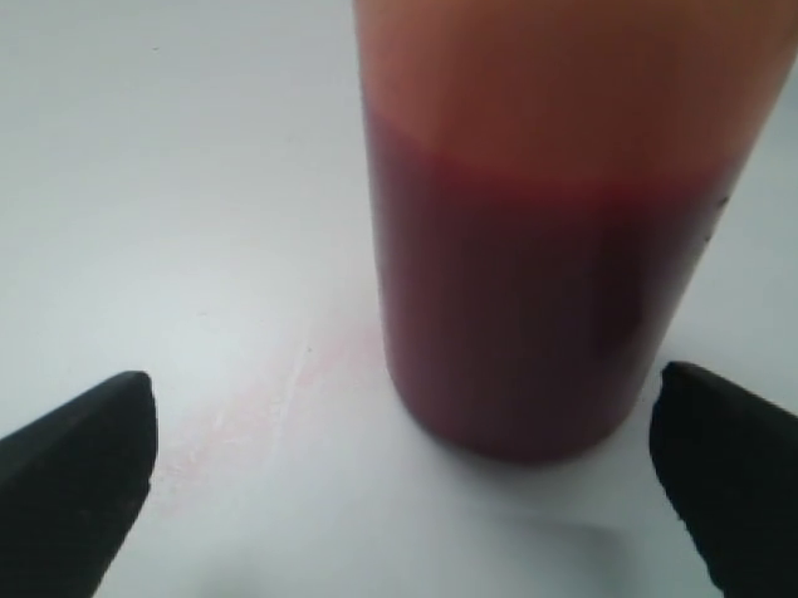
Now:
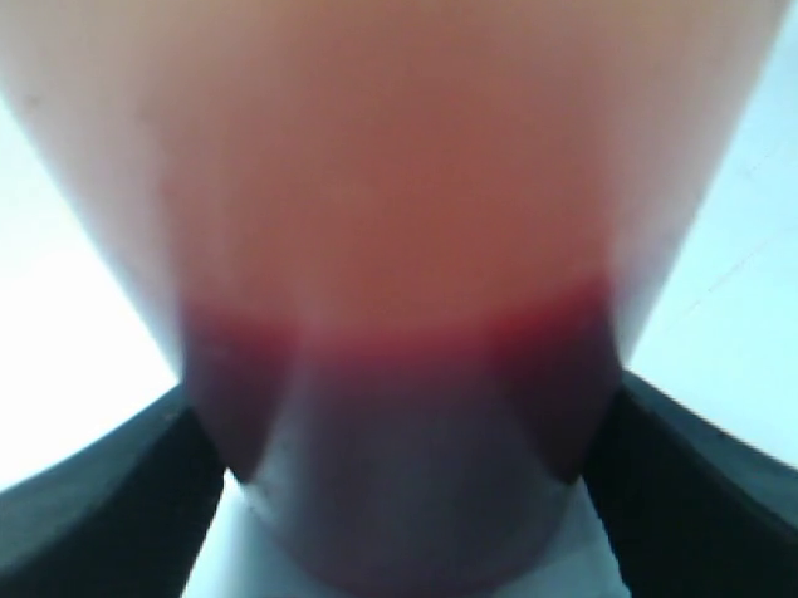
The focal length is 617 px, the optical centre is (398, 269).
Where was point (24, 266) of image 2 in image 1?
[88, 152]
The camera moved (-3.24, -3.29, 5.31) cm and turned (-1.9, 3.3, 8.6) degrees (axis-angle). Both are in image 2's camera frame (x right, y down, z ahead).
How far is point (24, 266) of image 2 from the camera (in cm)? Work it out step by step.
Same point in image 1: (88, 152)
Lens distortion: small
Without the rotation = (88, 152) rotated by (1.9, -3.3, -8.6) degrees = (24, 179)
Disparity in y = 179 - 266 = -87 px
Pixels from centre = 179 - 269 = -90 px
Depth = (focal length · move down - pixels from centre · move ahead) / disparity = (617 · (-3.29) - (-90) · 5.31) / (-87) = (-2029.93 - (-477.9)) / (-87) = -1552.03 / (-87) = 17.8 cm
